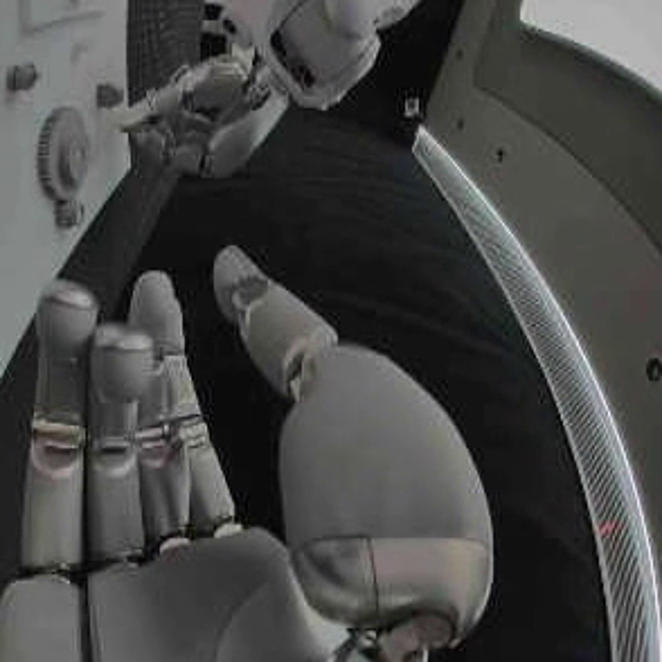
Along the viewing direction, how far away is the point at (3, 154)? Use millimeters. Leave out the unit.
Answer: 94
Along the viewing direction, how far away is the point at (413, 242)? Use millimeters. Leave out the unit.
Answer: 1032
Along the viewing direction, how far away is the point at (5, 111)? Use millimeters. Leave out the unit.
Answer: 88
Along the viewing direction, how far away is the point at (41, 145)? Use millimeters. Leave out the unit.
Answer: 125
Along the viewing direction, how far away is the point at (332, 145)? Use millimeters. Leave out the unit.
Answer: 1275
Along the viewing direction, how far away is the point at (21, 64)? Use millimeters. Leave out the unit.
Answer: 90
